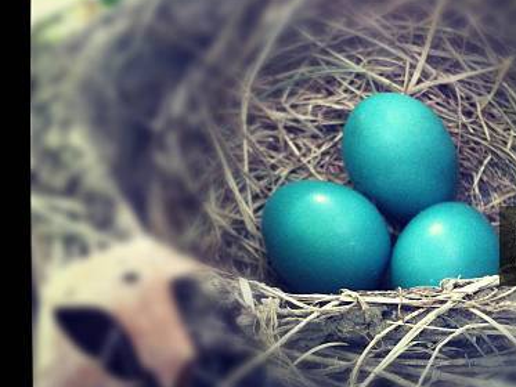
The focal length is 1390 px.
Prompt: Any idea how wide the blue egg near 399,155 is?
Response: Roughly 23 mm.

